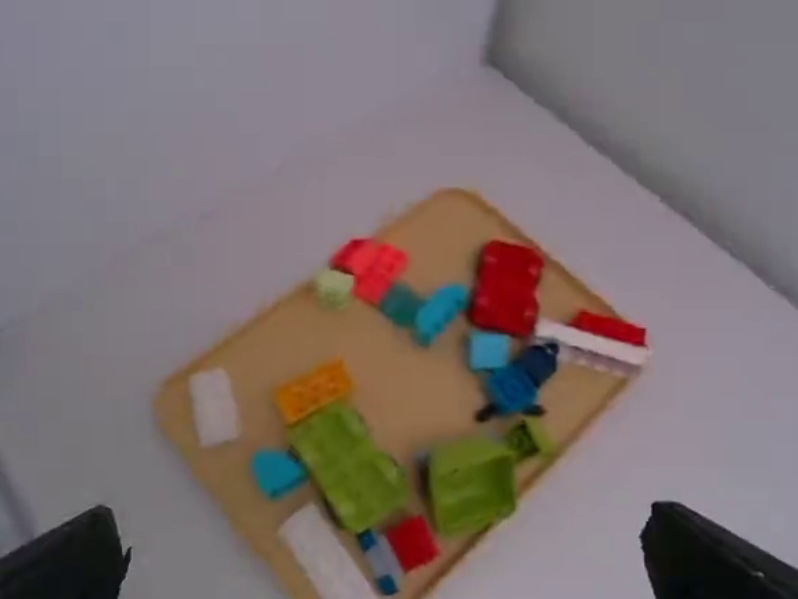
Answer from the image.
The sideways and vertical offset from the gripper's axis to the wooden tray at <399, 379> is 1.4 cm right and 17.0 cm down.
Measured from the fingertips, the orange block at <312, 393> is 35.4 cm away.
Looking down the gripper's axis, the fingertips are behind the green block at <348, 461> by 26.5 cm.
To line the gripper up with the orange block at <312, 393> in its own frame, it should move 5.8 cm left and 16.3 cm down.
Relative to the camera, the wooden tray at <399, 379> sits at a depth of 47.8 cm.
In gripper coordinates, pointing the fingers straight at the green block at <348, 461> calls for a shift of 2.8 cm left and 19.8 cm down.
